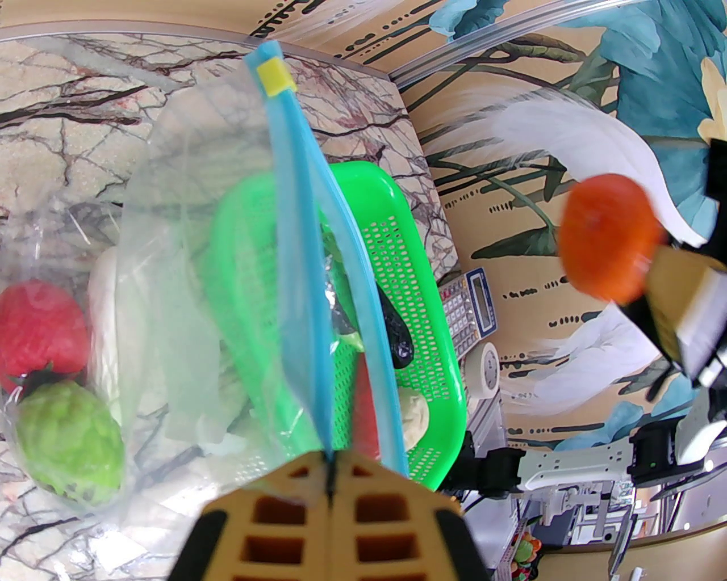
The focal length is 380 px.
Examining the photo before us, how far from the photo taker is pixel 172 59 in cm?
34.2

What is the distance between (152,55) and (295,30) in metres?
0.252

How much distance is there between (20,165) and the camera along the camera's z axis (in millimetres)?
215

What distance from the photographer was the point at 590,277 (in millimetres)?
133

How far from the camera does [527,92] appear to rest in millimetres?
615

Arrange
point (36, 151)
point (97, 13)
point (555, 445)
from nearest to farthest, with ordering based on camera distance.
1. point (36, 151)
2. point (97, 13)
3. point (555, 445)

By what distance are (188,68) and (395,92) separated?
489 mm

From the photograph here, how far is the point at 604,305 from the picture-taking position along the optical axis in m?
0.626

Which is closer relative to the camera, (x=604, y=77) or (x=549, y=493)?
(x=604, y=77)

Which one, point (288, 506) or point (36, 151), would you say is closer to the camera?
point (288, 506)

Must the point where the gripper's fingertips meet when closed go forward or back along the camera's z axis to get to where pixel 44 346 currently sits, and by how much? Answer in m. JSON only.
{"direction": "forward", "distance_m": 0.081}

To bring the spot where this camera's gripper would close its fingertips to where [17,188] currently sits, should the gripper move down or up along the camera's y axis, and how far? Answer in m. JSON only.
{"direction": "up", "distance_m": 0.119}

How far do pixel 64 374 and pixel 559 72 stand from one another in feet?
2.837

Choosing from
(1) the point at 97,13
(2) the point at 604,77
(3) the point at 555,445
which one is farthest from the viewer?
(3) the point at 555,445

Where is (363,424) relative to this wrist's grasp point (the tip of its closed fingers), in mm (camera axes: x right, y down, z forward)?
(44, 123, 327)

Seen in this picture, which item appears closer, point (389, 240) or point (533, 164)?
point (389, 240)

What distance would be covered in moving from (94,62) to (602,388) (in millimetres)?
1049

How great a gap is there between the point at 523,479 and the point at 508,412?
0.406m

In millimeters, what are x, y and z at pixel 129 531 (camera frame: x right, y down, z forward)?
(-166, 208, 222)

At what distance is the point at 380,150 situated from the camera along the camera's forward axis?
0.613m

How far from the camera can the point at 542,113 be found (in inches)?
24.04

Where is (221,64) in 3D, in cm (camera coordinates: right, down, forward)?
(-13.3, -26.1, 39.3)

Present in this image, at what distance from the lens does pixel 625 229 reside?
0.403 ft

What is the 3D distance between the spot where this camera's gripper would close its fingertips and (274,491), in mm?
23

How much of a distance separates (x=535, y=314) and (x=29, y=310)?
33.28 inches

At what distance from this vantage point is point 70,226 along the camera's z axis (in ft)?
0.813

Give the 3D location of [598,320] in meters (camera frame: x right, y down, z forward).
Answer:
(0.567, 0.087, 0.642)
